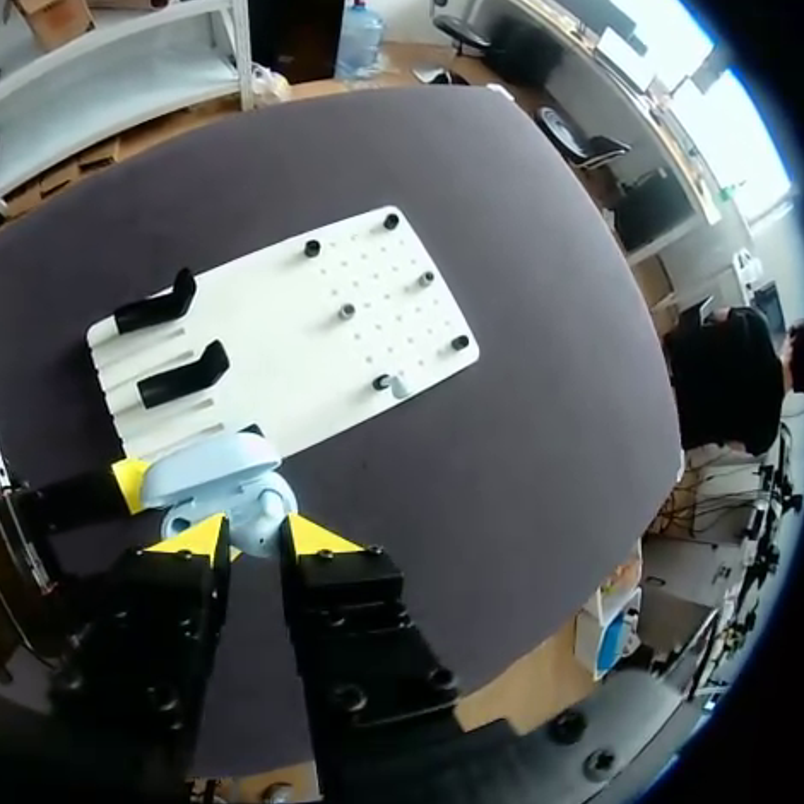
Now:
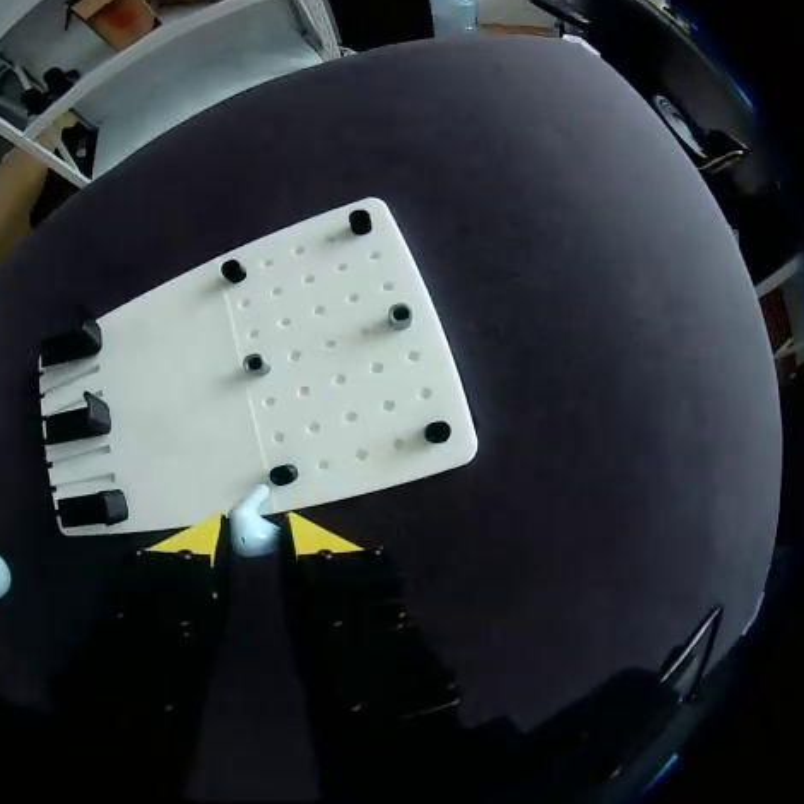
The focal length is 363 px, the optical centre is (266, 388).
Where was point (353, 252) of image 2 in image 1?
[387, 240]
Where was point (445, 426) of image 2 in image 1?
[465, 338]
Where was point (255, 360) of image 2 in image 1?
[349, 308]
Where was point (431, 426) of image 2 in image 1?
[456, 340]
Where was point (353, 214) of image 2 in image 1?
[388, 216]
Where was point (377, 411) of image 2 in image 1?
[423, 335]
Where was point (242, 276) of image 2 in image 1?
[316, 252]
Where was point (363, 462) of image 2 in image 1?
[423, 367]
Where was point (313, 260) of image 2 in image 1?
[363, 244]
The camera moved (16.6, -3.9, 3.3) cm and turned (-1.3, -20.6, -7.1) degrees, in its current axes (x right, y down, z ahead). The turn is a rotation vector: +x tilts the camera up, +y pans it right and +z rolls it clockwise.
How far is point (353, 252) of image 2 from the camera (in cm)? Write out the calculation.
Same point in image 1: (387, 240)
Lens distortion: too large to triangulate
Depth ≈ 19.1 cm
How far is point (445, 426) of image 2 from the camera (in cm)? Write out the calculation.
Same point in image 1: (465, 338)
Lens distortion: too large to triangulate
Depth ≈ 15.5 cm
